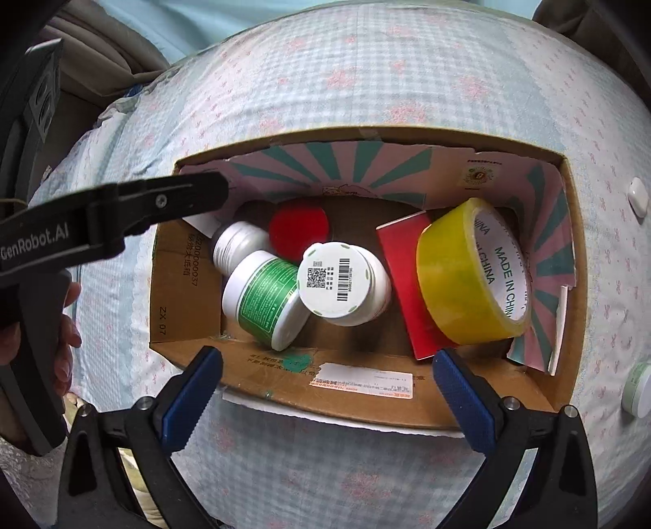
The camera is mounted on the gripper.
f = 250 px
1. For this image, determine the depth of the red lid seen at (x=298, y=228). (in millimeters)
199 millimeters
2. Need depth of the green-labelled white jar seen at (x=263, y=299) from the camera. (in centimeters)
17.2 centimeters
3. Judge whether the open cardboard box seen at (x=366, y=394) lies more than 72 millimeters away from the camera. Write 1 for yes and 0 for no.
1
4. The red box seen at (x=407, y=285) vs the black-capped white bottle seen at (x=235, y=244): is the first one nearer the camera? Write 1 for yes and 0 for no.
1
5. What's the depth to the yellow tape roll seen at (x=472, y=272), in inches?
4.6 inches
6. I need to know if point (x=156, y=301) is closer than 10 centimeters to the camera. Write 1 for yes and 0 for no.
0
